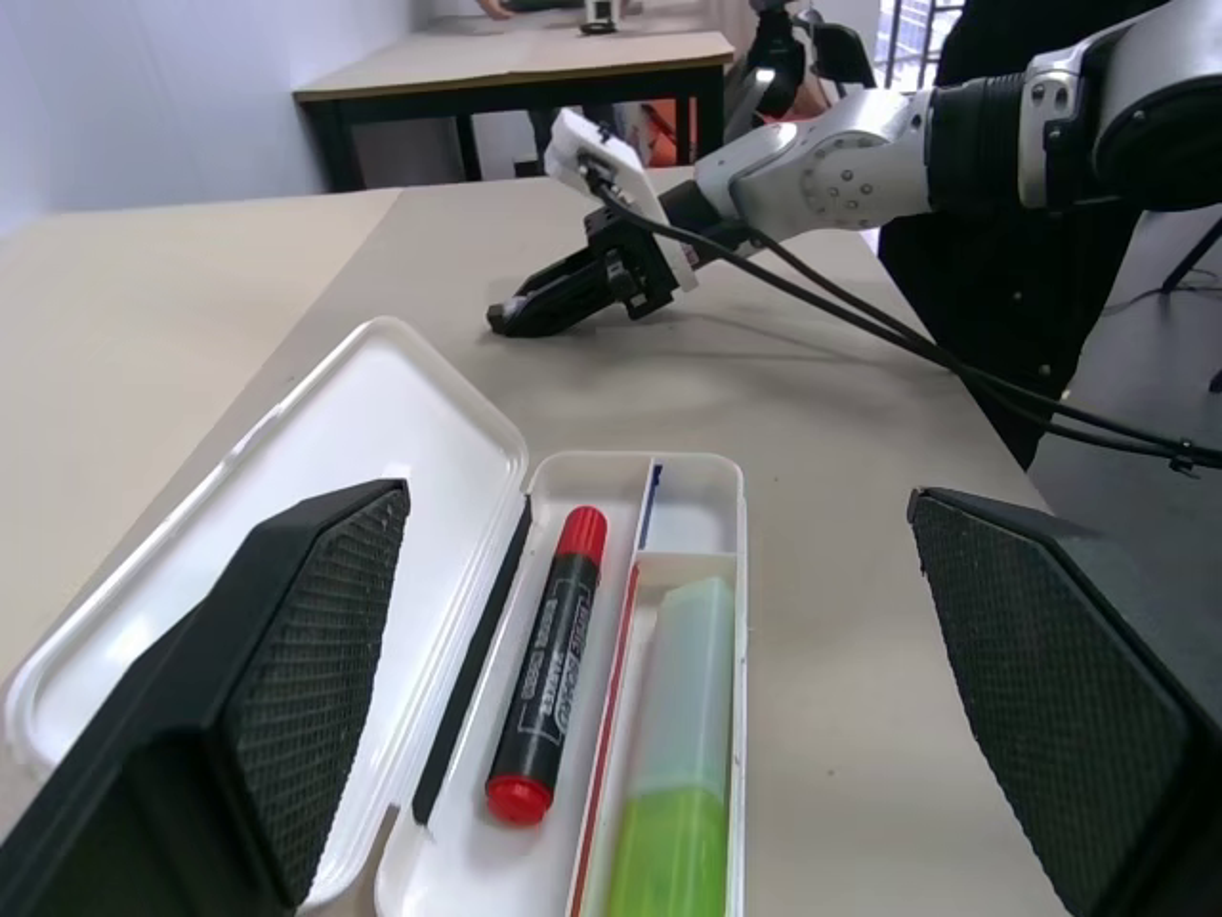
1. How far away from the viewer does the red marker sit in cm? Leave out the unit.
20.3
2. Any idea how wide the red marker is in cm? Leave out the unit.
1.8
